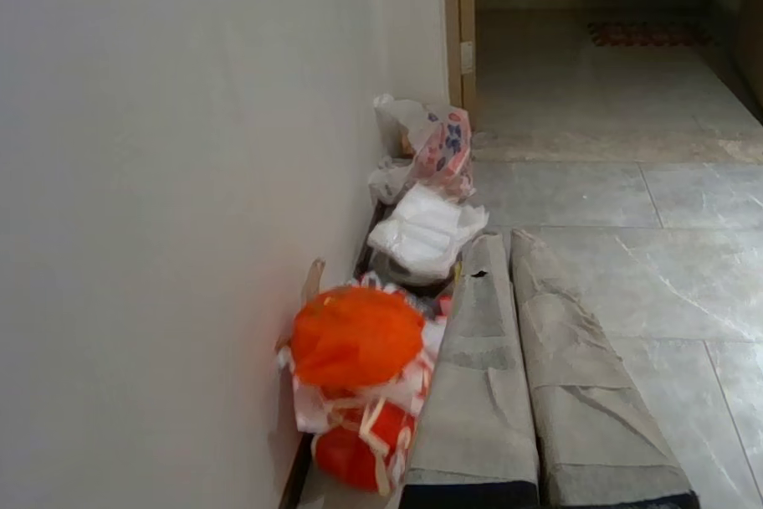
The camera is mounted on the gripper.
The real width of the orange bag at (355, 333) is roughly 0.191 metres.
